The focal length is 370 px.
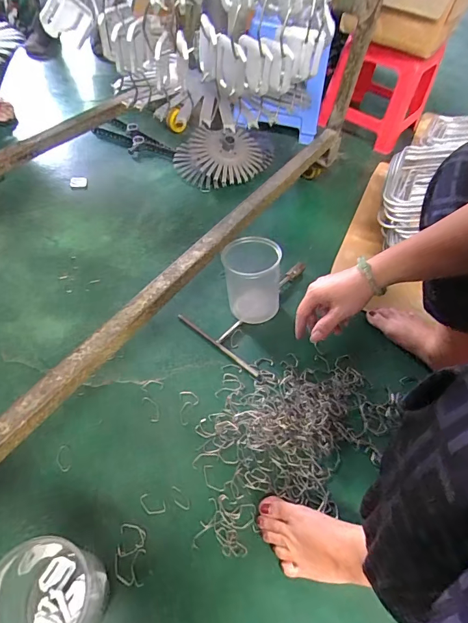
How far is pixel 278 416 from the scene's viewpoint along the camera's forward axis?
0.618m

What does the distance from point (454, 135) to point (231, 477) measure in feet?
4.139

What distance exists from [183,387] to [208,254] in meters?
0.232

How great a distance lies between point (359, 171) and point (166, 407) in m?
0.959

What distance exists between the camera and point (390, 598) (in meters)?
0.306

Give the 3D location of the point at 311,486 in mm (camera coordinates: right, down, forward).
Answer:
(117, 263, 562)

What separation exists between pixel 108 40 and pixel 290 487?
582 millimetres

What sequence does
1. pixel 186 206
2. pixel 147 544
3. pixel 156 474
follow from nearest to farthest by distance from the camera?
pixel 147 544
pixel 156 474
pixel 186 206

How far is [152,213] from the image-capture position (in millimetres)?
925

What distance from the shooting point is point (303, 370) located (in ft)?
2.240

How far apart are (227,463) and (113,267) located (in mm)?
468

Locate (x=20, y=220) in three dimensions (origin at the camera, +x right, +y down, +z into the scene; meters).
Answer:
(-0.503, -0.215, 0.880)

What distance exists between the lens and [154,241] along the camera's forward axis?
86.7 cm

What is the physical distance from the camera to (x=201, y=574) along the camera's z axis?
48.6 centimetres

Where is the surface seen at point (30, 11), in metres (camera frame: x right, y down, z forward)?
(-0.490, -0.723, 0.899)

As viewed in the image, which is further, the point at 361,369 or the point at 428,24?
the point at 428,24

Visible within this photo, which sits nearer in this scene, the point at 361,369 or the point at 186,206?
the point at 361,369

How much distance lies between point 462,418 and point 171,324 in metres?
0.567

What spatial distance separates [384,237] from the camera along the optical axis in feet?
3.043

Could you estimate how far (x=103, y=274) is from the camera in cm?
77.8

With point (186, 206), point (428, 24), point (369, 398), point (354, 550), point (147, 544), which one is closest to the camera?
point (354, 550)

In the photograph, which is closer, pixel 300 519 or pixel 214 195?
pixel 300 519

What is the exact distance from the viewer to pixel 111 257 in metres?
0.813
